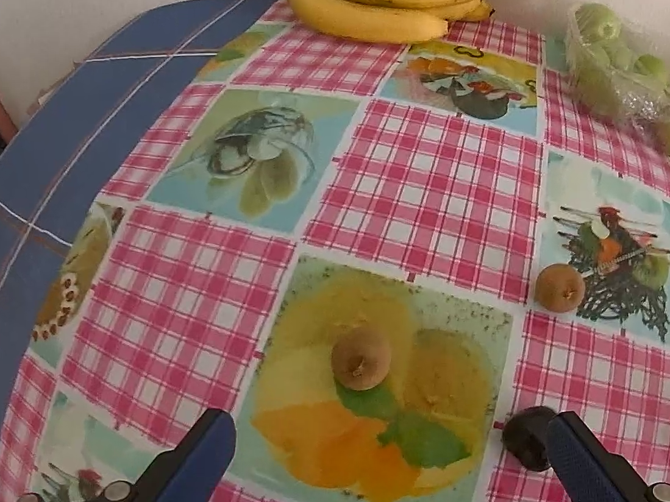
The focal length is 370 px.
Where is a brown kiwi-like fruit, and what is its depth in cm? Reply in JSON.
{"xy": [361, 359], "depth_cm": 14.9}
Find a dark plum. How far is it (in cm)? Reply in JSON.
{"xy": [528, 437], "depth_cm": 13.9}
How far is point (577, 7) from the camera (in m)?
0.224
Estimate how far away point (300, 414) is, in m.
0.160
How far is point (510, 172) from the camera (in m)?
0.214
